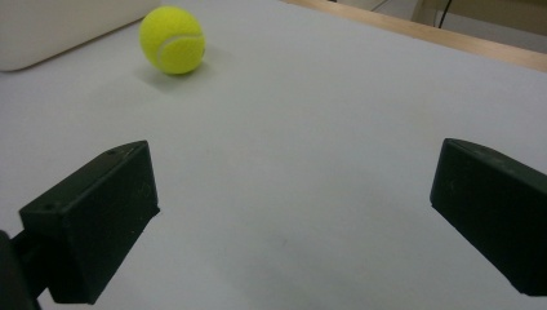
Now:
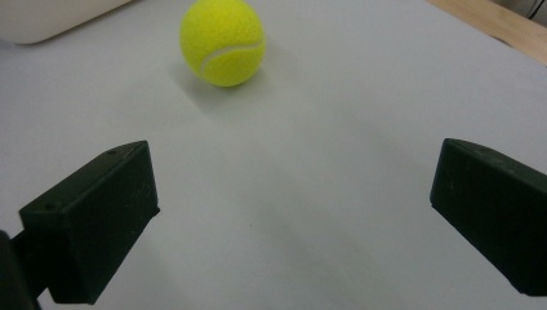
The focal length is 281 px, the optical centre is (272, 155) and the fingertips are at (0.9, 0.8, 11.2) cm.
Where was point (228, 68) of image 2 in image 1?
[178, 53]
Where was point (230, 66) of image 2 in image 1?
[179, 51]
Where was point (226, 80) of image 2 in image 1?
[178, 66]
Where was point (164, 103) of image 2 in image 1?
[131, 93]
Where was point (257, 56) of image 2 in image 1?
[199, 44]
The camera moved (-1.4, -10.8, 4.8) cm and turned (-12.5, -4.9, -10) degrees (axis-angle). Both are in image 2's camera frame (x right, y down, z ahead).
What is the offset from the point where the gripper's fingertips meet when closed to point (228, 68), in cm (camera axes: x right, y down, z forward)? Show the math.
Match in image 1: (178, 53)
Lens distortion: small
Corrected for the turn = (178, 53) rotated by (12.5, 4.9, 10) degrees = (221, -35)
Shift in y = -35 − 68 = -103 px
Pixels from centre = -35 − 155 = -190 px
Depth = (focal length × move down − pixels from centre × move ahead) / shift = (281 × (-10.8) − (-190) × 4.8) / (-103) = (-3034.8 − (-912)) / (-103) = -2122.8 / (-103) = 20.6 cm
Right of the camera = (x − centre x) × depth / focal length = (228 − 272) × 20.6 / 281 = -3.2 cm
Down from the camera = (y − centre y) × depth / focal length = (68 − 155) × 20.6 / 281 = -6.4 cm
Offset = (right, down, depth) − fingertips = (-3.2, -6.4, 20.6) − (0.9, 0.8, 11.2) = (-4.1, -7.2, 9.4) cm
Would closing now pinch that exact spot? no
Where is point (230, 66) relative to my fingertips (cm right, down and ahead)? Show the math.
Match in image 1: (179, 51)
Lens distortion: small
Corrected for the turn = (179, 51) rotated by (12.5, 4.9, 10) degrees = (222, -37)
Shift in y = -37 − 66 = -103 px
Pixels from centre = -37 − 155 = -192 px
Depth = (focal length × move down − pixels from centre × move ahead) / shift = (281 × (-10.8) − (-192) × 4.8) / (-103) = (-3034.8 − (-921.6)) / (-103) = -2113.2 / (-103) = 20.5 cm
Right of the camera = (x − centre x) × depth / focal length = (230 − 272) × 20.5 / 281 = -3.1 cm
Down from the camera = (y − centre y) × depth / focal length = (66 − 155) × 20.5 / 281 = -6.5 cm
Offset = (right, down, depth) − fingertips = (-3.1, -6.5, 20.5) − (0.9, 0.8, 11.2) = (-4.0, -7.3, 9.3) cm
Would closing now pinch that exact spot? no
